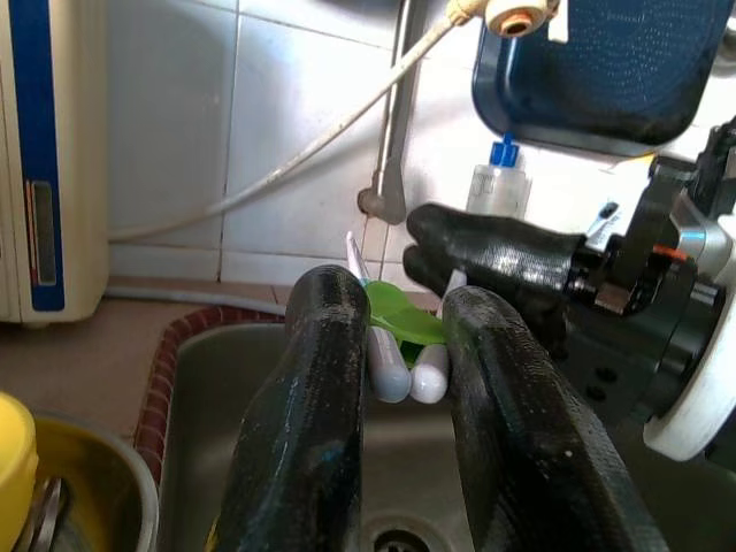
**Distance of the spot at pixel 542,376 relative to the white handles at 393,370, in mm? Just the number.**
28

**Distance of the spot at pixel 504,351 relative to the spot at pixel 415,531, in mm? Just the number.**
424

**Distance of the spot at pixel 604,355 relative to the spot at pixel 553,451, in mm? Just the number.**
96

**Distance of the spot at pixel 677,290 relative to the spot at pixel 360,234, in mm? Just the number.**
428

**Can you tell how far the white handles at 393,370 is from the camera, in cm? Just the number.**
8.6

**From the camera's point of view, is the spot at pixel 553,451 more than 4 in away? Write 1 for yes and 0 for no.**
0

